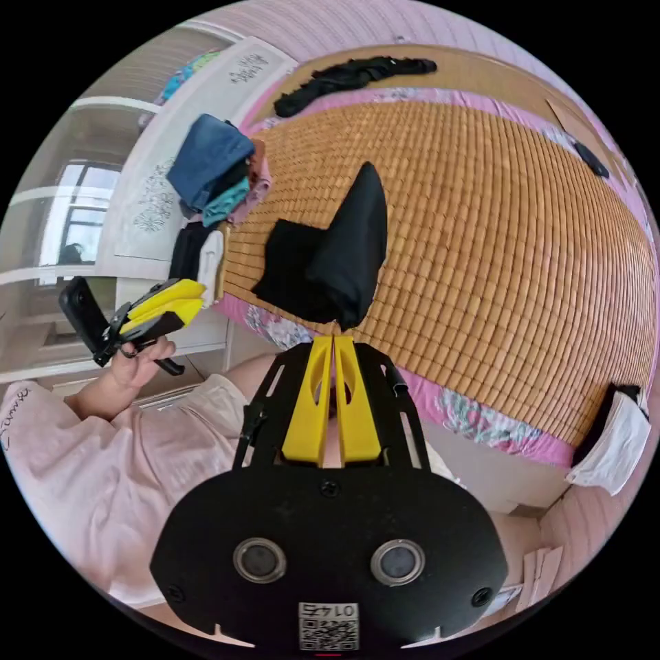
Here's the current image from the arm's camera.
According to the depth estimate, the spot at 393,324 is 414 millimetres from the camera.
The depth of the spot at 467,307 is 335 millimetres.
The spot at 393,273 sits 404 millimetres from the camera.
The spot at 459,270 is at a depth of 336 millimetres.
